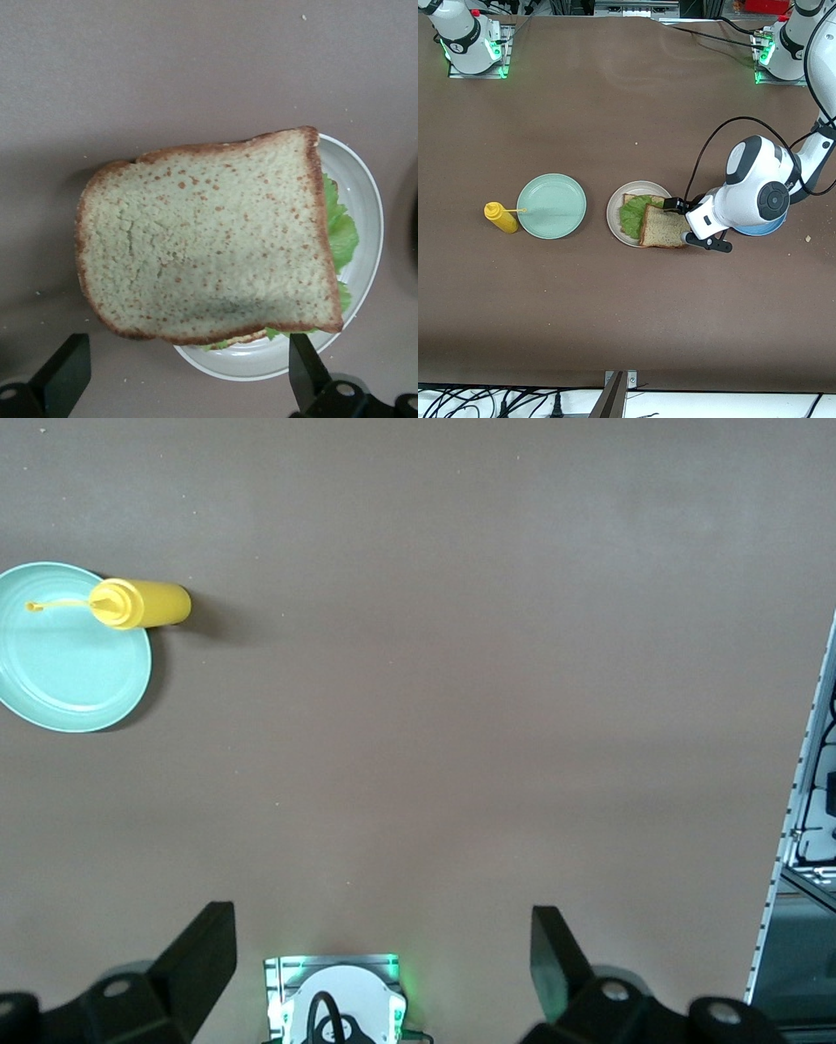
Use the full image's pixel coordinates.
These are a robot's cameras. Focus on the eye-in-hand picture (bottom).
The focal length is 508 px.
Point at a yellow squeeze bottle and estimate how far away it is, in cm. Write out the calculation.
Position in the image: (145, 604)
Edge pixels: (107, 578), (107, 626)
Size in the image = 626 − 578 = 48 px
Real size ≈ 4.3 cm
Distance from the camera = focal length × real size / size in the image = 508 × 4.3 / 48 = 45.5 cm
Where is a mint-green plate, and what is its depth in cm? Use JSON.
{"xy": [70, 648], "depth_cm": 60.4}
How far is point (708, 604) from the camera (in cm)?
65.2
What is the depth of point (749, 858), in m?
0.755
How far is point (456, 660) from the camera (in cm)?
64.7
